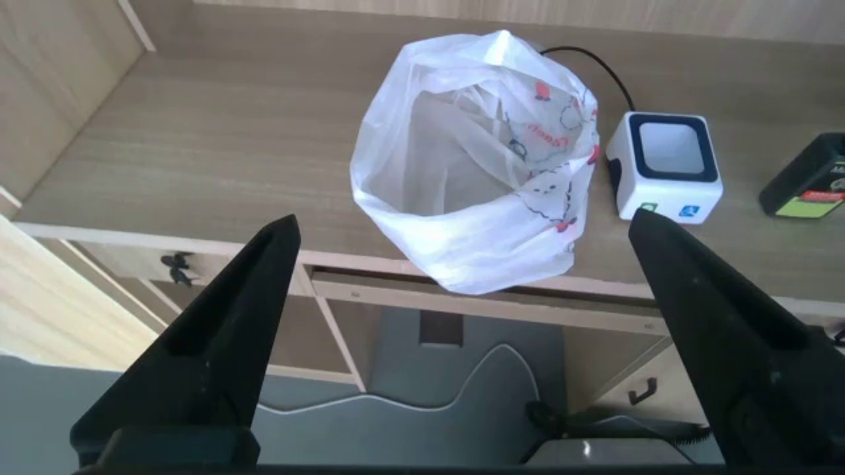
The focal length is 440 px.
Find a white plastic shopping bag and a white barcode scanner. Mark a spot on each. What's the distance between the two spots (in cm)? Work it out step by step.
White plastic shopping bag: at (477, 157), depth ≈ 53.4 cm
White barcode scanner: at (667, 164), depth ≈ 46.9 cm
Offset in the image plane ≈ 19.8 cm
Depth offset = 53.4 − 46.9 = 6.5 cm
Distance = √(offset in the image plane² + depth offset²) = √(19.8² + 6.5²) = 20.8 cm
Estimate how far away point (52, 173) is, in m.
0.523
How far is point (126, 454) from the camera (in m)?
0.061
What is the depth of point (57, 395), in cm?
108.8
